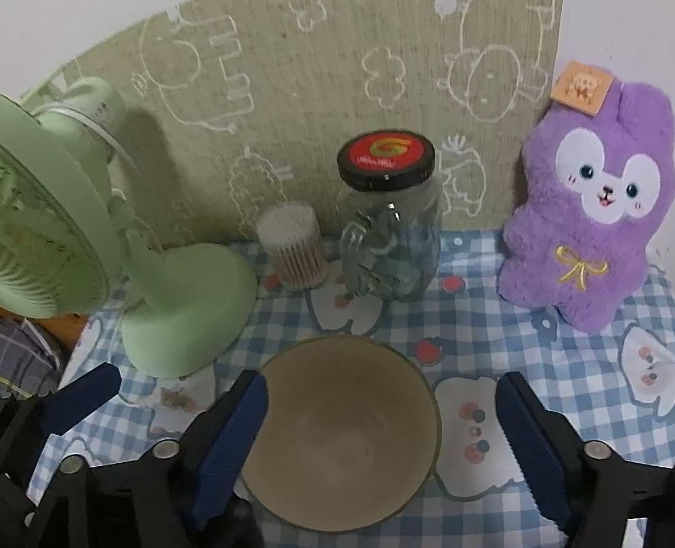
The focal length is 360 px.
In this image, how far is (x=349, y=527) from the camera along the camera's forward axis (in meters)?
0.155

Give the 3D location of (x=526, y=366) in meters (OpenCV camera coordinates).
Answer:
(0.152, 0.076, 0.258)

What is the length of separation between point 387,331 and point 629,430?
23.1cm

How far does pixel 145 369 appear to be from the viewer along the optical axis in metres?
0.323

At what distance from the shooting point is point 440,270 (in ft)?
1.133

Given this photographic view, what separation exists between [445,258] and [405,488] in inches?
9.43

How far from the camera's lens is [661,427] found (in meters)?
0.185

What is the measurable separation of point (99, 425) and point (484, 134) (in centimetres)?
47.1

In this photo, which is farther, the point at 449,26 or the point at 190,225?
the point at 190,225

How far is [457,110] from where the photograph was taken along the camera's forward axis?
0.900 ft

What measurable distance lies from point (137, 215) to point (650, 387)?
0.596 metres

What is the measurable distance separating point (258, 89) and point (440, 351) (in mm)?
278

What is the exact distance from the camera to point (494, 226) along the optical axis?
0.360m

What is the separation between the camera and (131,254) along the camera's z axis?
280mm

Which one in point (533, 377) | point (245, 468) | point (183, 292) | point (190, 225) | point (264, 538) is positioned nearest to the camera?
point (245, 468)

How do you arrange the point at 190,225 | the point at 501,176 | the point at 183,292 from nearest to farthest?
the point at 501,176
the point at 183,292
the point at 190,225

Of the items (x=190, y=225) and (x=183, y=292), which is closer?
(x=183, y=292)

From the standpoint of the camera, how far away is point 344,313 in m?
0.332

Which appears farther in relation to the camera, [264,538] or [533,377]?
[533,377]

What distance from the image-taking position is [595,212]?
211 mm

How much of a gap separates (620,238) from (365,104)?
0.771 feet

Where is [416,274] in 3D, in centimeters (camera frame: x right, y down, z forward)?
(6.8, 0.1, 30.5)

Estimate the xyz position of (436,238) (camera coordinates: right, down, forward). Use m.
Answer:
(0.083, -0.031, 0.295)
